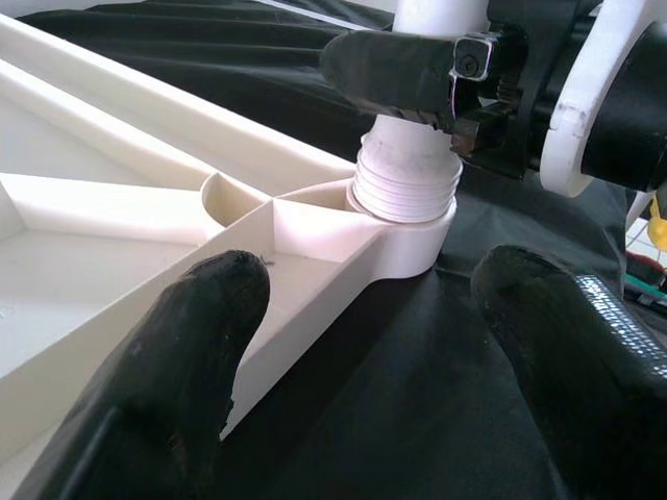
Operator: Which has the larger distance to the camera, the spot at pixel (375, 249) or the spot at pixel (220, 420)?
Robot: the spot at pixel (375, 249)
